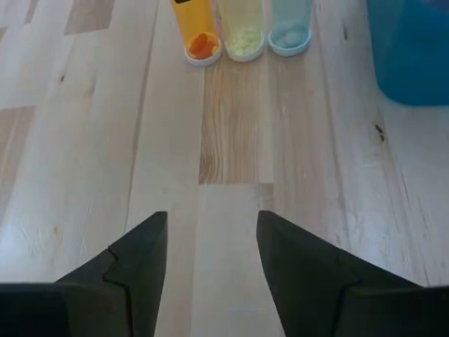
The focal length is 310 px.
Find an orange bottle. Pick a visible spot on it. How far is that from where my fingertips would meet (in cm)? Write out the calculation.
Where the fingertips would meet: pixel (214, 223), depth ≈ 10.9 cm
Orange bottle: pixel (195, 14), depth ≈ 18.5 cm
Ahead = object depth − fingertip depth = 18.5 − 10.9 = 7.6 cm
Right of the fingertips ≈ -0.5 cm
Down from the fingertips ≈ -11.4 cm
Total distance = √(ahead² + right² + down²) = √(7.6² + (-0.5)² + (-11.4)²) = 13.7 cm
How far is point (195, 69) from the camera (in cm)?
22.0
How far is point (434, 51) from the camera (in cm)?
13.1
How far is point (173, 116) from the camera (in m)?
0.209
